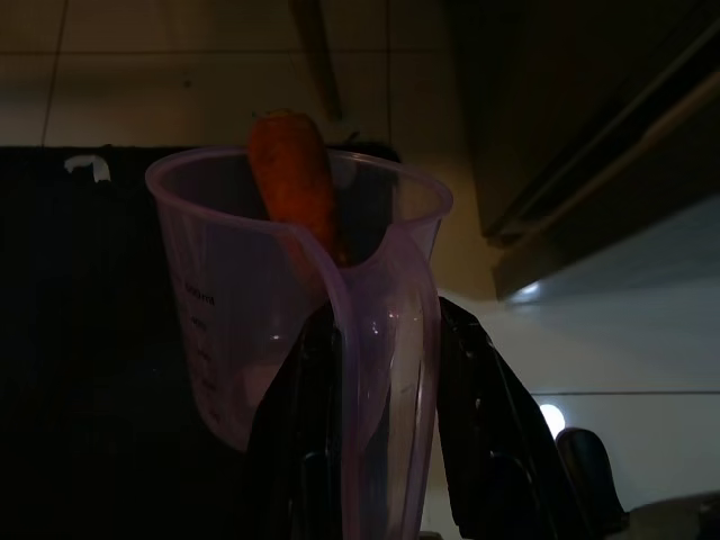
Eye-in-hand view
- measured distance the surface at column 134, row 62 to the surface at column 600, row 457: 96.0 centimeters
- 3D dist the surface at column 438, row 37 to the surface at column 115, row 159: 57.1 centimeters
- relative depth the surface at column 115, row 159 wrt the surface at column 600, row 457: 12.8 centimeters
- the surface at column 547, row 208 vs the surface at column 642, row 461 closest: The surface at column 547, row 208
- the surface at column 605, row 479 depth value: 56.6 centimeters
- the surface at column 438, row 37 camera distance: 79.4 centimeters
